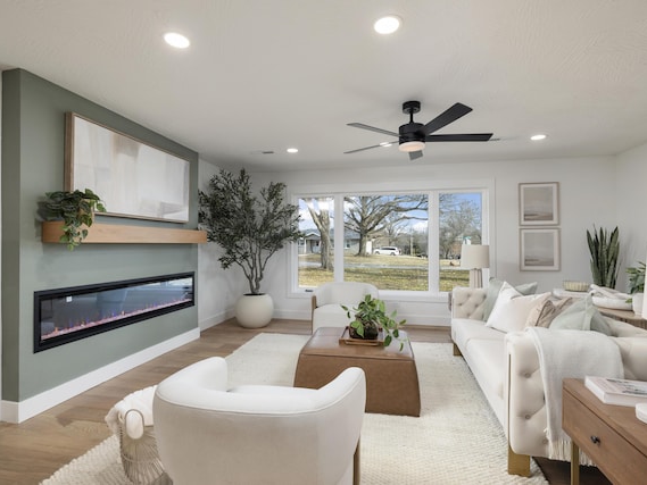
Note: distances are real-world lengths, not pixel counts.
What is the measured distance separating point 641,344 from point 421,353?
230 cm

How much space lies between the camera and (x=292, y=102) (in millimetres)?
2876

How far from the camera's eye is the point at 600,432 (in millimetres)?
1264

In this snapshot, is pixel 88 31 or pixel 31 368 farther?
pixel 31 368

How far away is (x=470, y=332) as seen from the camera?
3.00m

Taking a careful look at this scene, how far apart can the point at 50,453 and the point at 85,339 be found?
1062 mm

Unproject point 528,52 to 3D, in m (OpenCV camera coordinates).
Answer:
(1.28, -1.19, 2.08)

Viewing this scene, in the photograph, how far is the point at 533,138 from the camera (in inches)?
148

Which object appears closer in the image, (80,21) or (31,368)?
(80,21)

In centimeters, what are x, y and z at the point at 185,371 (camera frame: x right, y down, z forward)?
(-55, 51, 133)

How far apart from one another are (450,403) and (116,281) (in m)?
3.15

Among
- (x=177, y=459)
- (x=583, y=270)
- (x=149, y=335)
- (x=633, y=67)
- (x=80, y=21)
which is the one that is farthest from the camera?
(x=583, y=270)

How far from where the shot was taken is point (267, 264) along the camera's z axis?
5673 mm

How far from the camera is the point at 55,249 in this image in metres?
2.62

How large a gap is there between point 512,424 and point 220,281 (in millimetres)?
4507

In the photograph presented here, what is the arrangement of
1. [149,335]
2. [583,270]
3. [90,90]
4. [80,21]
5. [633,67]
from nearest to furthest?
[80,21]
[633,67]
[90,90]
[149,335]
[583,270]

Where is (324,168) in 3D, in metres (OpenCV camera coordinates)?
(0.02, -1.21, 5.44)

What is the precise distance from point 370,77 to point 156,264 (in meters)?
2.94

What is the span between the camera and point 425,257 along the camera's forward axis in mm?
5296

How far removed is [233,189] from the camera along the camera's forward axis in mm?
4894

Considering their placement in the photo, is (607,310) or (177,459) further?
(607,310)

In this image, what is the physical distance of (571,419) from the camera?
149 cm

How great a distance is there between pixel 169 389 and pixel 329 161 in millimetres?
4289
